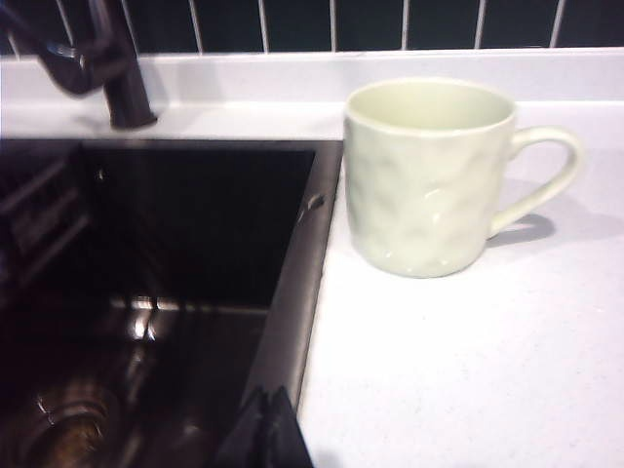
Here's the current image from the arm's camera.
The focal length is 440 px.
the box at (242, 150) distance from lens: not in frame
more distant: the point at (98, 323) or the point at (337, 358): the point at (98, 323)
depth to the can at (355, 424): no can in this image
the mug at (429, 175) distance from the point at (597, 408): 12 centimetres
the sink at (176, 245) range from camera: 48 centimetres
the point at (487, 75) z distance from camera: 48 centimetres
